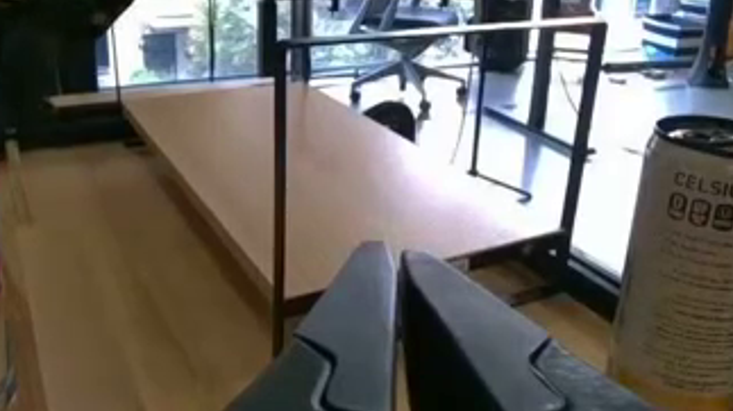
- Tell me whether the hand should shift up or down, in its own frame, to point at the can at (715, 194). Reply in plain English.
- To aim directly at the can at (715, 194), the end effector must shift, in its own frame, down.
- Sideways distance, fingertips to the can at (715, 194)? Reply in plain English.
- Compared with the fingertips, the can at (715, 194) sits off to the side by 134 millimeters to the right.
